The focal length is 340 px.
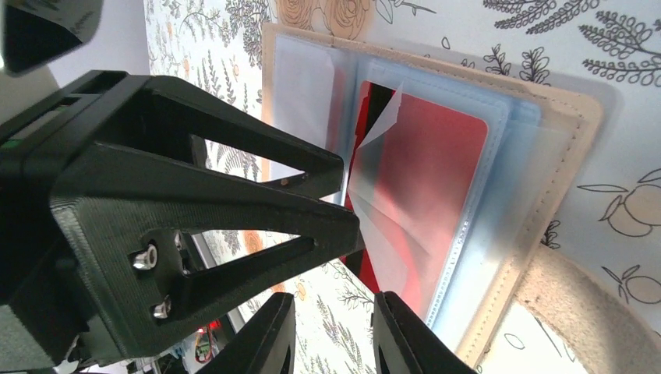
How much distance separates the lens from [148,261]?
91 millimetres

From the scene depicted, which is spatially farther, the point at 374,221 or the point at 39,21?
the point at 374,221

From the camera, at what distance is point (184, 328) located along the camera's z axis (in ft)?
0.341

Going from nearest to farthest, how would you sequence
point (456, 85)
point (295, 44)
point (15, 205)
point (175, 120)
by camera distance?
point (15, 205)
point (456, 85)
point (175, 120)
point (295, 44)

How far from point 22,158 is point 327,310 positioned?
166 millimetres

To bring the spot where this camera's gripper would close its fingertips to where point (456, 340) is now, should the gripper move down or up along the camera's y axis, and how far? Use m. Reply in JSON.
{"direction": "down", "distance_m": 0.023}

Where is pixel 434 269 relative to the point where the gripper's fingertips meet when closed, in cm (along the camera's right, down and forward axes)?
(3.4, -0.6, 2.2)

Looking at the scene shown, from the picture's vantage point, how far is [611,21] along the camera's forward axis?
7.3 cm

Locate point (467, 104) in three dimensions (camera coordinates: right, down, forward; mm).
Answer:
(39, -24, 95)

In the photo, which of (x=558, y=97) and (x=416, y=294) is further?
(x=416, y=294)

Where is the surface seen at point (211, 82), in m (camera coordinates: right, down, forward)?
(-0.102, -0.091, 0.284)

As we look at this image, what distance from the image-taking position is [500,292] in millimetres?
107

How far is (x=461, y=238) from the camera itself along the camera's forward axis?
106mm

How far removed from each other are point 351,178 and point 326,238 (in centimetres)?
4.1

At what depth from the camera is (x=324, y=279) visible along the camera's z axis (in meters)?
0.199

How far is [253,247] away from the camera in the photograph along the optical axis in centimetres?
28.5

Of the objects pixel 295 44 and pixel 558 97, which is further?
pixel 295 44

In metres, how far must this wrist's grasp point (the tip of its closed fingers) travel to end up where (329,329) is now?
0.124

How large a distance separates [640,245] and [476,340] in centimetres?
6.2

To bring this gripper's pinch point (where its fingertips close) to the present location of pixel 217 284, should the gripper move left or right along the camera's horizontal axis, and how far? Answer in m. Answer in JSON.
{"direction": "left", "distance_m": 0.040}

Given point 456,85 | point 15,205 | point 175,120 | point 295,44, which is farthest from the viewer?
point 295,44

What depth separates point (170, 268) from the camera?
105 mm

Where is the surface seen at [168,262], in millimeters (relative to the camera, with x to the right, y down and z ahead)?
(-51, 23, 103)

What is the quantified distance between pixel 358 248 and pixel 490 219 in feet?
0.198

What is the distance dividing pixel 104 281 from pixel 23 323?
16mm

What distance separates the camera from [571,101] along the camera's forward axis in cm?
8.1
